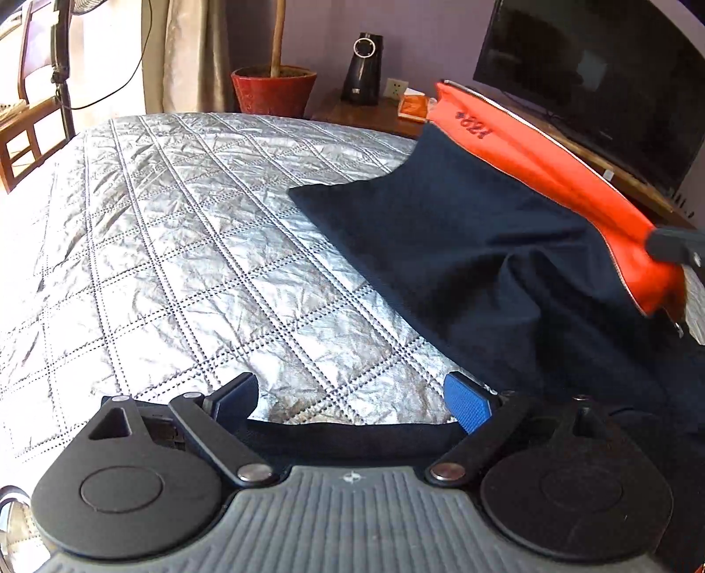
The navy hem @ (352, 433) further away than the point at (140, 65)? No
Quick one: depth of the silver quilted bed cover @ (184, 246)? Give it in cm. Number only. 22
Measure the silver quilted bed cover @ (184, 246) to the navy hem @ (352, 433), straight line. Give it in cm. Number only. 18
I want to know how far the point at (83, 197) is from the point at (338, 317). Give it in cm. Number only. 30
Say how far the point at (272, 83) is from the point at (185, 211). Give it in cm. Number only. 68
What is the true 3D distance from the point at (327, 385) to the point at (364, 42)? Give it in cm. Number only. 102
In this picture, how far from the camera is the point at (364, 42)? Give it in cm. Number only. 77
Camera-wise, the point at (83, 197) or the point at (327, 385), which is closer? point at (327, 385)
